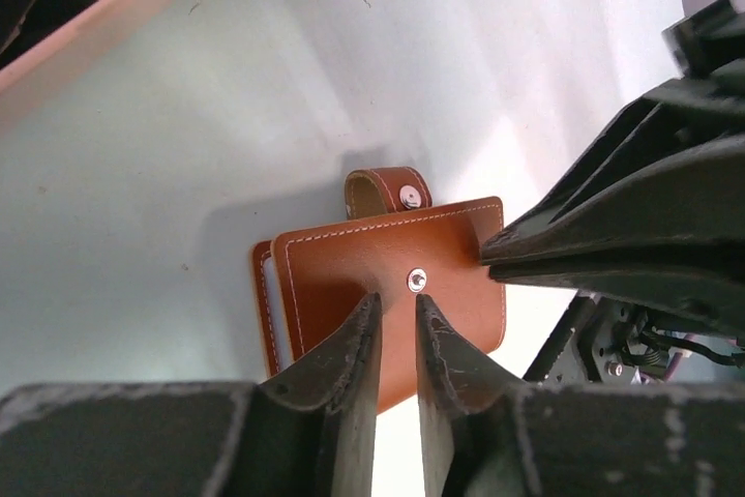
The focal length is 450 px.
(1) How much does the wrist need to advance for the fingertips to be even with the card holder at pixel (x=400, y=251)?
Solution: 1.7 cm
